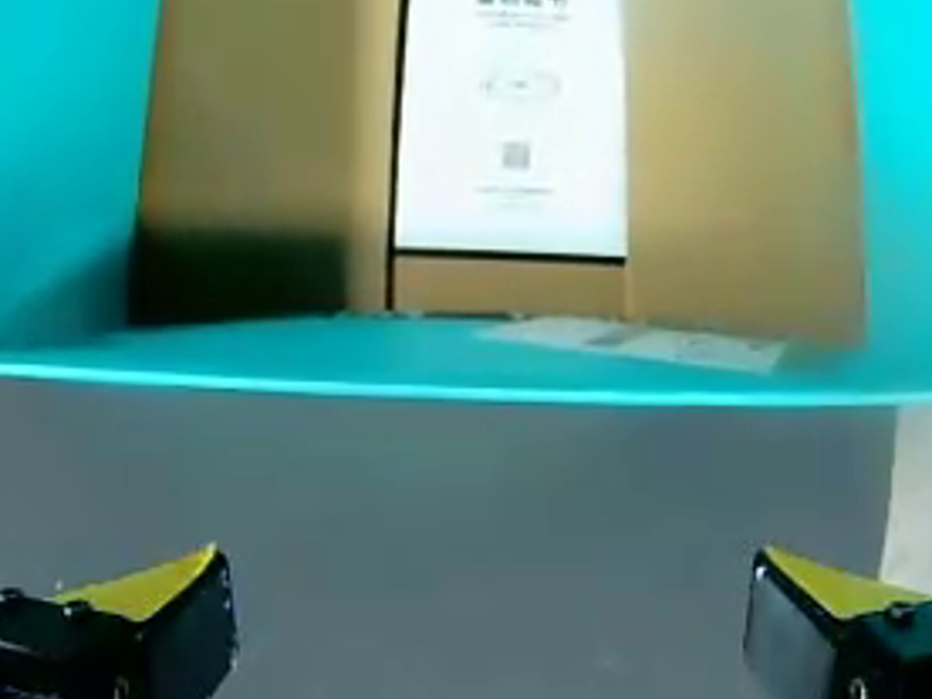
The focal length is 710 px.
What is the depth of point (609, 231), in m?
0.346
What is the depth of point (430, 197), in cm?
34.6
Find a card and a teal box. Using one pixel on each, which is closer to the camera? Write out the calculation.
Card: pixel (511, 106), depth ≈ 34.6 cm
Teal box: pixel (59, 21), depth ≈ 24.6 cm
Depths: 24.6 < 34.6
Closer: teal box
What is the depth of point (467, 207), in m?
0.346
